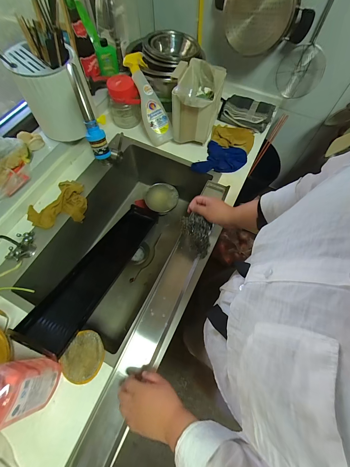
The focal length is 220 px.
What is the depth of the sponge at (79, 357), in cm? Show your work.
Opposite edges: (99, 335), (68, 381)
Real size ≈ 13.5 cm
Apparent size = sqrt((99 - 68)^2 + (381 - 335)^2) = 55 px
Distance = focal length * real size / apparent size = 220 * 13.5 / 55 = 54.0 cm
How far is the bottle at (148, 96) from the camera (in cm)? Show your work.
Opposite edges: (133, 53), (163, 144)
Real size ≈ 34.1 cm
Apparent size = sqrt((163 - 133)^2 + (144 - 53)^2) = 96 px
Distance = focal length * real size / apparent size = 220 * 34.1 / 96 = 78.1 cm
